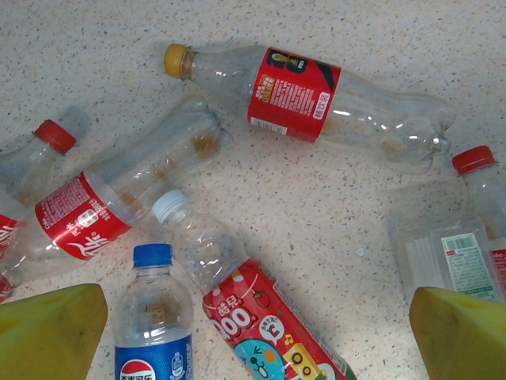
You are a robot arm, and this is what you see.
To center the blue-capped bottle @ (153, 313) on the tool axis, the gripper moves 3.0 inches to the left and 4.3 inches down.
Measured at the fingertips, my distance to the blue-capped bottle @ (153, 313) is 6.3 inches.
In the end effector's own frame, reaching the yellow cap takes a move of 3.0 inches to the left, 2.2 inches up and 9.2 inches forward.
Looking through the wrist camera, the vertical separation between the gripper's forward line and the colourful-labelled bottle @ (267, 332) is 4.4 inches down.
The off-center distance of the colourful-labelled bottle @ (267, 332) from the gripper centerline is 0.3 inches to the right.
